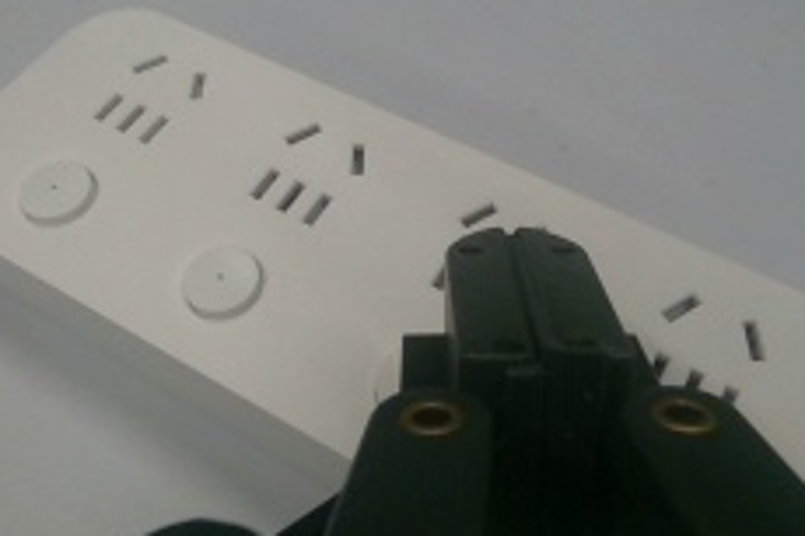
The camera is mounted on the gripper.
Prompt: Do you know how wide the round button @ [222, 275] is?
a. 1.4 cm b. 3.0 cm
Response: a

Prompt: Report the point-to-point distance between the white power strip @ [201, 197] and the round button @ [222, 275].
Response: 2.0 cm

